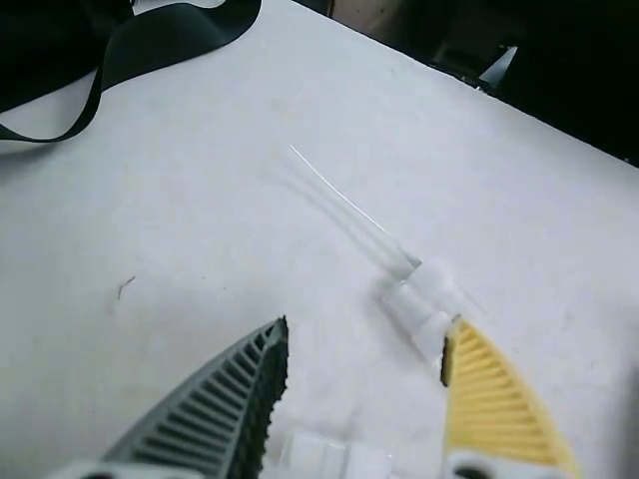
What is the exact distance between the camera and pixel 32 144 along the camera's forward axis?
263 millimetres

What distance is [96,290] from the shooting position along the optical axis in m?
0.215

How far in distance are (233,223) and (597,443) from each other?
220mm

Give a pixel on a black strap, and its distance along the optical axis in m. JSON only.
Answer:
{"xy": [151, 41], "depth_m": 0.314}

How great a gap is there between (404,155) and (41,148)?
235 millimetres

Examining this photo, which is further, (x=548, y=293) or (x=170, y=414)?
(x=548, y=293)

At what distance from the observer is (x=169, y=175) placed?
27.2 centimetres

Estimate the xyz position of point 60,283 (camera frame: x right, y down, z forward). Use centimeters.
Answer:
(-12.3, 2.0, 21.4)

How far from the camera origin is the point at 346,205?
28.9cm

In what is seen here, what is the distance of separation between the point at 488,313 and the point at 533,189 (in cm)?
13.2

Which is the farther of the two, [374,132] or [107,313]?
[374,132]

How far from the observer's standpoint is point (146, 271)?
228mm

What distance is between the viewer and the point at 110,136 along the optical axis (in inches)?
11.07

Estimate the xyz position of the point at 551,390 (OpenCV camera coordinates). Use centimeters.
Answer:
(12.0, 7.8, 23.5)

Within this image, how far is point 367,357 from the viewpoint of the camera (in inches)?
8.83

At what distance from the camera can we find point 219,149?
0.970ft

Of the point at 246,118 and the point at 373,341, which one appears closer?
the point at 373,341

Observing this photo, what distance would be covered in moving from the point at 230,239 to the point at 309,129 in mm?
119
